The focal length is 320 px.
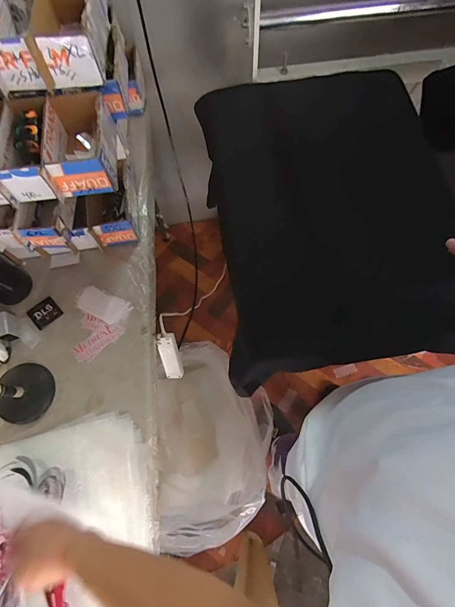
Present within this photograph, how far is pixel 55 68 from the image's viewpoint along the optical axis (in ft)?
1.735

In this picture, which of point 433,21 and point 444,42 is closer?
point 433,21

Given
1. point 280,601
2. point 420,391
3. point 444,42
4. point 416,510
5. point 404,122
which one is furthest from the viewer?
point 280,601

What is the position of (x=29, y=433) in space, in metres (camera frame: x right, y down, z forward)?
(-0.370, 0.242, 0.605)

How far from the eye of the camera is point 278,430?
1253 millimetres

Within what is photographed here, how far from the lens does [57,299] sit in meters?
0.694

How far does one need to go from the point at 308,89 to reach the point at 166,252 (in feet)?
3.479

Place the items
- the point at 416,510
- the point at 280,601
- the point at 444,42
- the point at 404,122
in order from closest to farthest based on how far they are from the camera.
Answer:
1. the point at 416,510
2. the point at 404,122
3. the point at 444,42
4. the point at 280,601

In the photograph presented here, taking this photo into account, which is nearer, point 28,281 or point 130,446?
point 130,446

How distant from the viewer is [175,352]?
2.492ft

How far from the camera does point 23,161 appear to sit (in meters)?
0.576

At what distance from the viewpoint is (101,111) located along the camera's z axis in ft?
1.814

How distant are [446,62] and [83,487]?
1.353 meters

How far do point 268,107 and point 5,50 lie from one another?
0.492 metres

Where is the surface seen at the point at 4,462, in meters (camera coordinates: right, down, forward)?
(-0.404, 0.288, 0.587)

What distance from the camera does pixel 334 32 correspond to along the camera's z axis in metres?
0.768

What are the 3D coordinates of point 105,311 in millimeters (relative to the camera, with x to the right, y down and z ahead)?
(-255, 16, 675)

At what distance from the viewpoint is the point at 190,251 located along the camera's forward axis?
1606 mm

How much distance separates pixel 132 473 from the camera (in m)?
0.568

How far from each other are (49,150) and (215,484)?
2.705 feet

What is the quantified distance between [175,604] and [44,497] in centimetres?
33.8

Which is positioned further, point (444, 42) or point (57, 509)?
point (444, 42)

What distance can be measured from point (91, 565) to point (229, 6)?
1.174m
